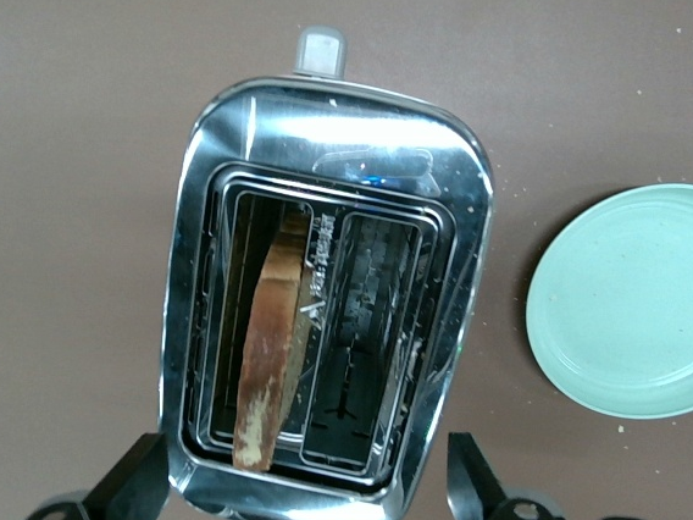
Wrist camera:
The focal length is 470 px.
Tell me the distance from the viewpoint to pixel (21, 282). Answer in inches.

About 17.5 inches

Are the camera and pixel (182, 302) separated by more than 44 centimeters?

No

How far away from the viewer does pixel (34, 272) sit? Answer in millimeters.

About 441 millimeters

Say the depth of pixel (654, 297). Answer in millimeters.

About 396 millimeters

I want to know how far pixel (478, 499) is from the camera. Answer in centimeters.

About 11.5 centimeters

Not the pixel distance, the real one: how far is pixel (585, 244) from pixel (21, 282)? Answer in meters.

About 0.512 meters

